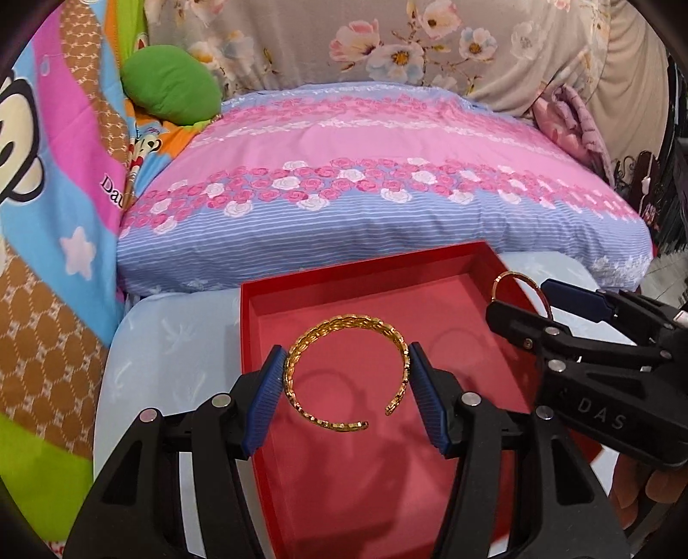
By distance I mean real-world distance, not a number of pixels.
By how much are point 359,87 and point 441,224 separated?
762mm

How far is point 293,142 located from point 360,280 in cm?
32.9

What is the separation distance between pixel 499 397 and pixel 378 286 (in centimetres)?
15.7

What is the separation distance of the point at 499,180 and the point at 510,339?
37.9 cm

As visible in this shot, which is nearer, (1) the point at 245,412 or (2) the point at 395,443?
(1) the point at 245,412

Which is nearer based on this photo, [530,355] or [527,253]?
[530,355]

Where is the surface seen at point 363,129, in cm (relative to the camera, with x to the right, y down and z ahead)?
(4.0, -31.0, 48.5)

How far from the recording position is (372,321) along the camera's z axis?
0.130m

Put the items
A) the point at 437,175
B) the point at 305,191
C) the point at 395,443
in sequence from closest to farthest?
the point at 395,443, the point at 305,191, the point at 437,175

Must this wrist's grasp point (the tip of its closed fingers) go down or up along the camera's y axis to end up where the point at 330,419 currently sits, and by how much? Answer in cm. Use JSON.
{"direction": "down", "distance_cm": 7.2}

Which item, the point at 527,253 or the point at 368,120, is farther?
the point at 368,120

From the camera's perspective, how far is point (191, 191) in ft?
1.082

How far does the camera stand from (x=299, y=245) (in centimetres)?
28.8

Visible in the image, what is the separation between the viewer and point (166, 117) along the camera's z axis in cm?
45.6

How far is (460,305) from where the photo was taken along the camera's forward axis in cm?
24.9

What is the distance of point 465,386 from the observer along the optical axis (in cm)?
19.5

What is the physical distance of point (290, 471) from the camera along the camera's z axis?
0.505 feet

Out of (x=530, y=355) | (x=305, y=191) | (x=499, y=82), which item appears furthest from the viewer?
(x=499, y=82)

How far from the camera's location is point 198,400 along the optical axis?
18.7 centimetres

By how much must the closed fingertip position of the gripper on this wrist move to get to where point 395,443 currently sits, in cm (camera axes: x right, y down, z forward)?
(3.9, 8.9, 3.8)

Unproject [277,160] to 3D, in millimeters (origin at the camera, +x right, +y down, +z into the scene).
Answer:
(-107, -190, 383)

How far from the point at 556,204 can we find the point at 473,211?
221mm

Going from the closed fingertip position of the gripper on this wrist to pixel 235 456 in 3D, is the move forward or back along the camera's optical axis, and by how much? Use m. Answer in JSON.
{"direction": "back", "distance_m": 0.073}

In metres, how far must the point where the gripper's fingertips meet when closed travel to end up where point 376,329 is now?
0.019

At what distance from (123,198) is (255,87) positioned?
73.3 centimetres

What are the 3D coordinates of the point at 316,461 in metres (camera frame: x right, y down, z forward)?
(-0.020, 0.134, 0.161)

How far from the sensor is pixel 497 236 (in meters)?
0.314
